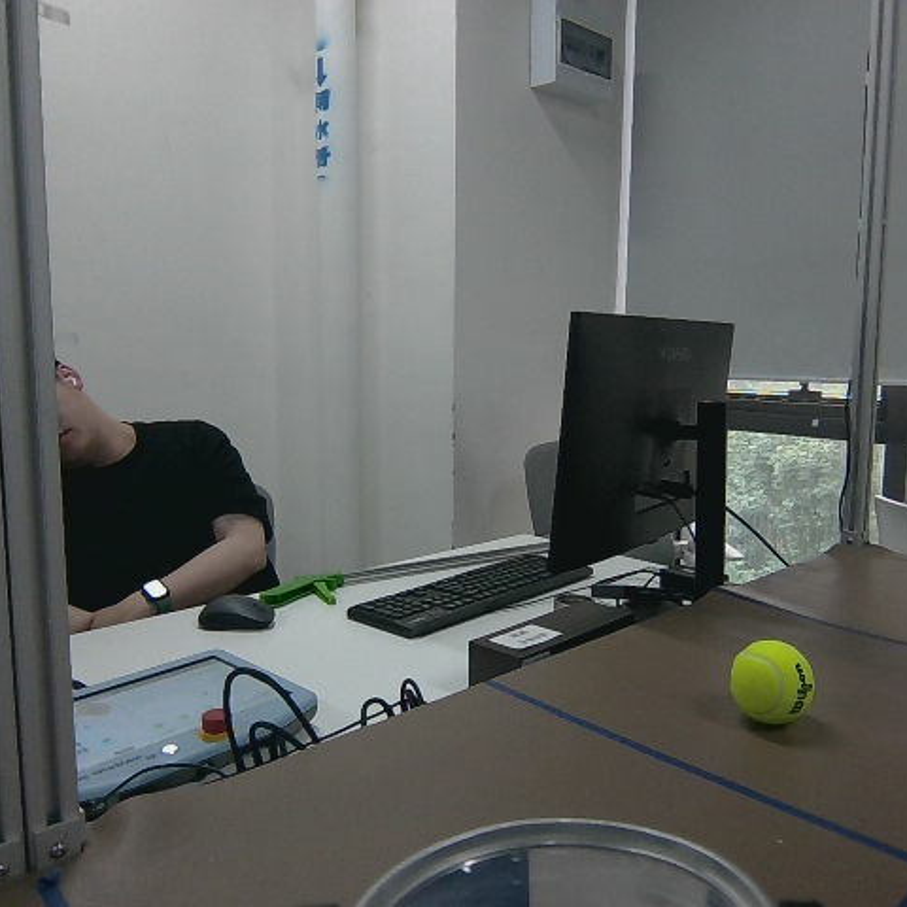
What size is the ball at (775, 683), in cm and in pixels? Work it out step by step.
True size ≈ 6.6 cm
Edge pixels: (730, 683), (813, 683)
Apparent size = 813 - 730 = 83 px
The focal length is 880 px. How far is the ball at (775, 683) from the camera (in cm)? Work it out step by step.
Depth = focal length * true size / apparent size = 880 * 6.6 / 83 = 70.0 cm
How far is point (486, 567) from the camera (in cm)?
150.9
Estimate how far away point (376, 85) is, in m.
2.544
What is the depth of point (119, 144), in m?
2.349
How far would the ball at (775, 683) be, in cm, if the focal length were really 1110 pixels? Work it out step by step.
Depth = focal length * true size / apparent size = 1110 * 6.6 / 83 = 88.3 cm
